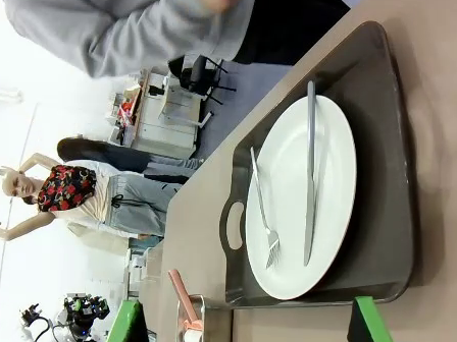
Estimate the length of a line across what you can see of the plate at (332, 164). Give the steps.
Actual size ≈ 26.1 cm
Edge pixels: (292, 298), (311, 81)
Apparent size = √((311 - 292)² + (298 - 81)²) = 218 px
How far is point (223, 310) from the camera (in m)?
0.616
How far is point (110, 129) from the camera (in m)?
5.056
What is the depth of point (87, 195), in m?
1.799
